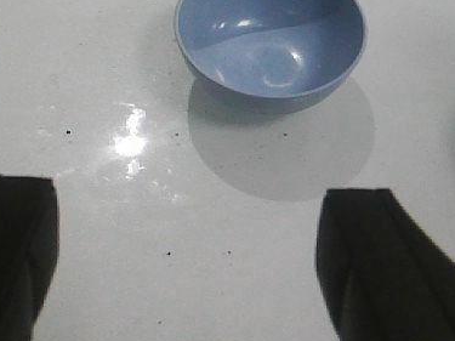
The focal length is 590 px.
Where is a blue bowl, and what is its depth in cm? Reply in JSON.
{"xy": [269, 28], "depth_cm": 47.9}
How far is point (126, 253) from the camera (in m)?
0.38
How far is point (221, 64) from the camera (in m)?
0.46
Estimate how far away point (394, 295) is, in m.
0.08
